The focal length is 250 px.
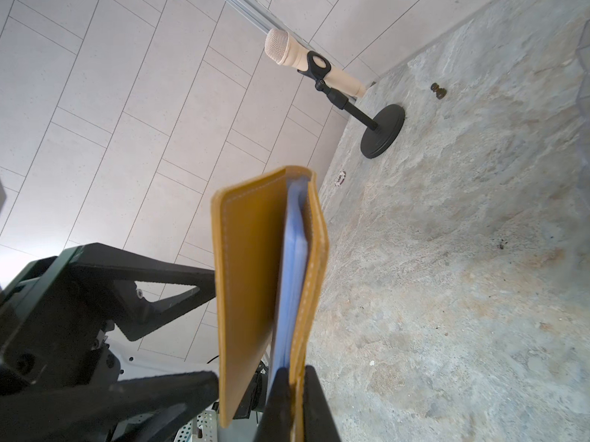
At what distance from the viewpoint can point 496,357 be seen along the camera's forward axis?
0.781 ft

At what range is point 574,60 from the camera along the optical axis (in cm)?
28.9

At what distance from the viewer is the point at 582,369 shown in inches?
7.51

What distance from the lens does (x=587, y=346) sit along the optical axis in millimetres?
193

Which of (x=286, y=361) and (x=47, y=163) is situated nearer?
(x=286, y=361)

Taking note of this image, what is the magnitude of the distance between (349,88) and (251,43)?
0.343 m

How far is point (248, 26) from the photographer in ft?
2.317

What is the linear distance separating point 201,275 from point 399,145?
0.468m

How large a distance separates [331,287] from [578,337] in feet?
1.168

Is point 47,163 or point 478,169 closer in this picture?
point 478,169

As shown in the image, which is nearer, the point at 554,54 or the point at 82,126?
the point at 554,54

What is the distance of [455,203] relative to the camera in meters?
0.345

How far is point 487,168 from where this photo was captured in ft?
1.063

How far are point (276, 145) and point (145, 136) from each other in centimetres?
35.0

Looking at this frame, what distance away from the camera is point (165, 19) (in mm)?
647

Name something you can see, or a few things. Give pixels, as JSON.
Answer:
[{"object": "acrylic stand", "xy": [588, 57]}]

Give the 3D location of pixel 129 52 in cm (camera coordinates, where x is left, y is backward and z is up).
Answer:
(40.6, -63.2, 38.6)

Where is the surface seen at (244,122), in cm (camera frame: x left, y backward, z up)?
(14.6, -73.2, 26.2)
